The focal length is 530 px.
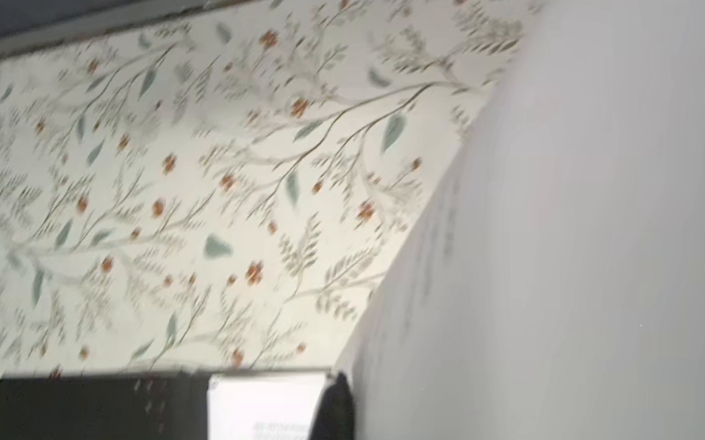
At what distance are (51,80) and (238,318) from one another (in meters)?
0.376

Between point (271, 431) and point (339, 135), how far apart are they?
210 millimetres

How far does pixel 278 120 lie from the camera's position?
456mm

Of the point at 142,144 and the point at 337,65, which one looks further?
the point at 142,144

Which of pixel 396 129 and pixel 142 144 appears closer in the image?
pixel 396 129

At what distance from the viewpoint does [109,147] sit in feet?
1.797

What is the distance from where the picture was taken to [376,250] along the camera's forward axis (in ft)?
1.318

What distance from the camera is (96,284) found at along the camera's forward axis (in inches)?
20.81

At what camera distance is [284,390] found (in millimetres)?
423

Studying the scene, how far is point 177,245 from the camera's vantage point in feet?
1.608

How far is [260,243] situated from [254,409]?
0.114 metres

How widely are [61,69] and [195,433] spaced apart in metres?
0.412

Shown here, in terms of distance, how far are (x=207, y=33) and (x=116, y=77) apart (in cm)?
12.3

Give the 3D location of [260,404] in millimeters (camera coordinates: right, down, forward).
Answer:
(-68, 124, 430)

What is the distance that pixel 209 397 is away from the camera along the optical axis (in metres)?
0.451

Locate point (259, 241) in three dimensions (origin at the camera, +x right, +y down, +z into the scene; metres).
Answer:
(-0.077, 0.013, 0.451)

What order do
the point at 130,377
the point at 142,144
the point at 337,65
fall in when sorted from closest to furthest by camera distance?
the point at 337,65, the point at 130,377, the point at 142,144

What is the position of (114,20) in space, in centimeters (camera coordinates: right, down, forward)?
(-27.4, -21.6, 58.8)

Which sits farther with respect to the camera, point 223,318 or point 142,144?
point 142,144

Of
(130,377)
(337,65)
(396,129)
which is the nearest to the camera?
(396,129)

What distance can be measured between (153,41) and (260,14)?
13.6 centimetres

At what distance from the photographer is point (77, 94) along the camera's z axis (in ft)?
1.916

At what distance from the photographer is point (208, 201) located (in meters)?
0.480
